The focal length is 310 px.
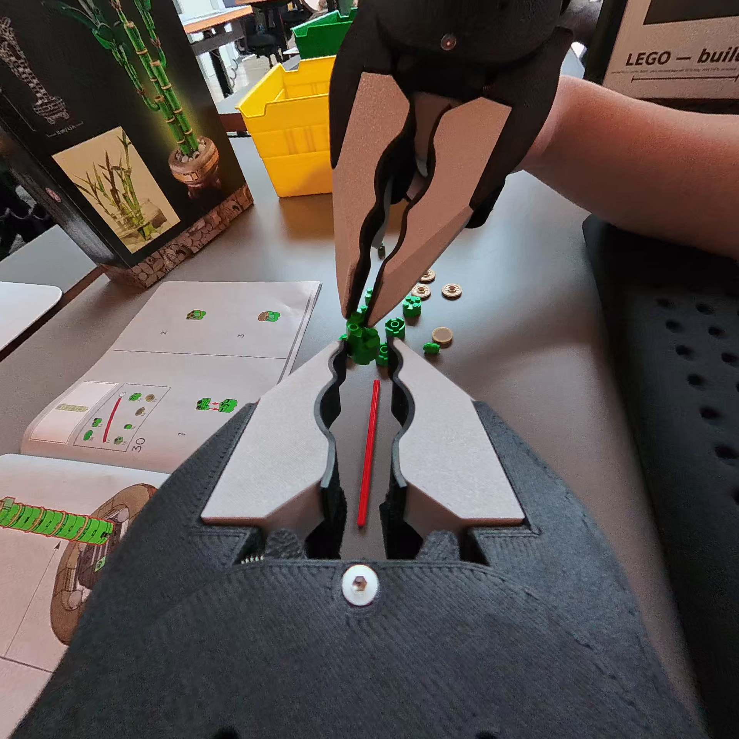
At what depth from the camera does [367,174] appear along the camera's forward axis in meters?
0.132

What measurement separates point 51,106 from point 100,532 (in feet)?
0.998

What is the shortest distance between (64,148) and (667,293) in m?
0.463

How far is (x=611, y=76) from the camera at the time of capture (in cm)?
40.4

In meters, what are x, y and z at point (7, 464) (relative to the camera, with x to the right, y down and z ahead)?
(-0.237, 0.062, 0.203)

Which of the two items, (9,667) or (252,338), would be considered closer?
(9,667)

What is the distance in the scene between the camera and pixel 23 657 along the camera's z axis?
0.486 feet

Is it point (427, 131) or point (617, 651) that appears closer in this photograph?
point (617, 651)

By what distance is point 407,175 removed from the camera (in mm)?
167

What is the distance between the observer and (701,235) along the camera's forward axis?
8.62 inches

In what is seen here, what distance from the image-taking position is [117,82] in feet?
0.852

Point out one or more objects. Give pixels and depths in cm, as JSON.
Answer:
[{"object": "grey table", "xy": [520, 400], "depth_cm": 20.5}, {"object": "green round brick", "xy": [361, 346], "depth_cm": 14.0}, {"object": "yellow bin", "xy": [296, 132], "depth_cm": 35.5}, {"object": "open instruction booklet", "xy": [200, 351], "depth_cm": 26.3}, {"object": "black perforated mat", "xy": [679, 400], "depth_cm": 16.9}, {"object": "red rod", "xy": [370, 452], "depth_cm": 19.0}]

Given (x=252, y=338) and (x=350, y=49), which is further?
(x=252, y=338)

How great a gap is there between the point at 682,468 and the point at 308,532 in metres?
0.184

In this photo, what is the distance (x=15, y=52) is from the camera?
0.209 meters

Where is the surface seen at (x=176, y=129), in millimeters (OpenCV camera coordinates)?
(-193, -240, 310)

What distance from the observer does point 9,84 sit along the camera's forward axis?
21.1 cm

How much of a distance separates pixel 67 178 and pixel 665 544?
461 mm
